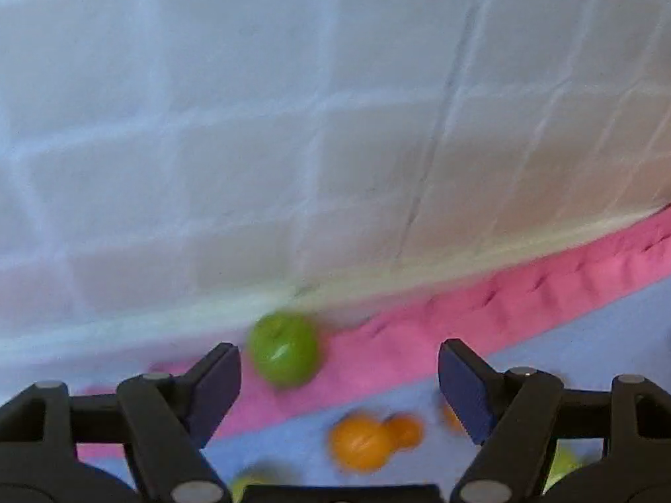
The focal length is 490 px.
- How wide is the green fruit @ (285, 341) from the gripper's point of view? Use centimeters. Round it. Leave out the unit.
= 4
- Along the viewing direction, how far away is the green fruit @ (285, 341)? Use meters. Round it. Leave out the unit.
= 0.30
